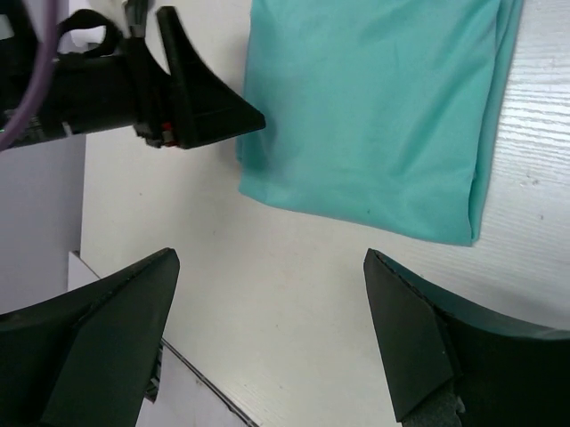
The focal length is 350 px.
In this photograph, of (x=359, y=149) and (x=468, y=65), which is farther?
(x=359, y=149)

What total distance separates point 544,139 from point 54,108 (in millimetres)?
336

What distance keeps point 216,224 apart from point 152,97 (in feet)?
0.655

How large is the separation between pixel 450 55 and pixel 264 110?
0.606ft

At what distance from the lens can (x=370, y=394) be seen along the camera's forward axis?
31.3cm

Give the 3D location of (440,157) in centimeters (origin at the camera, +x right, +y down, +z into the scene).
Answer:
(11.4, -4.6, 25.6)

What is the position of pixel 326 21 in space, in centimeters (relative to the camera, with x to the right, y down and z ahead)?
(3.7, -17.6, 30.9)

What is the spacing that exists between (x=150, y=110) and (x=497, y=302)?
0.297 m

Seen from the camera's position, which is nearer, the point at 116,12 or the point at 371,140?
the point at 371,140

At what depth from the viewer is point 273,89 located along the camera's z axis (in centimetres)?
35.5

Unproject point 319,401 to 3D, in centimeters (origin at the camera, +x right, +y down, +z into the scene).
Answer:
(3.4, 18.5, 35.0)

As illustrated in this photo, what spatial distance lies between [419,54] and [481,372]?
257 millimetres

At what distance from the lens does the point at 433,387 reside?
8.2 centimetres

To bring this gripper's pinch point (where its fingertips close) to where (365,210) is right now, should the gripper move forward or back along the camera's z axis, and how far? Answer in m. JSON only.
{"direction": "forward", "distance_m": 0.154}

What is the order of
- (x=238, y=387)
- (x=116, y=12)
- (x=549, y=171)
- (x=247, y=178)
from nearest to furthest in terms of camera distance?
1. (x=549, y=171)
2. (x=247, y=178)
3. (x=238, y=387)
4. (x=116, y=12)

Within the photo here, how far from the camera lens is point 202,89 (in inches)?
10.97

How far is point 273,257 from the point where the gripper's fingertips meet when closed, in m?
0.235

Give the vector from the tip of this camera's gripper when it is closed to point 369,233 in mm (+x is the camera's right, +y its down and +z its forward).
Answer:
(80, -4, 157)

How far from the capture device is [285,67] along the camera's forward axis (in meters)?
0.345

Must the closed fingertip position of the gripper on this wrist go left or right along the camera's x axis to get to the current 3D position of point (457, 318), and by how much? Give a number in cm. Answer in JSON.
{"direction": "right", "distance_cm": 4.5}

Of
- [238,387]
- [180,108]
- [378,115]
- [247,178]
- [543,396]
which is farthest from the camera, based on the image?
[238,387]

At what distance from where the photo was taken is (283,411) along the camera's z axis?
1.259 feet

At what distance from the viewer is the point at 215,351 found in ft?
1.508

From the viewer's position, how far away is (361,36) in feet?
0.950

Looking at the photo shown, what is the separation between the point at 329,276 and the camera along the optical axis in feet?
1.099

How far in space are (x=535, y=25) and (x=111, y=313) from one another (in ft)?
0.940
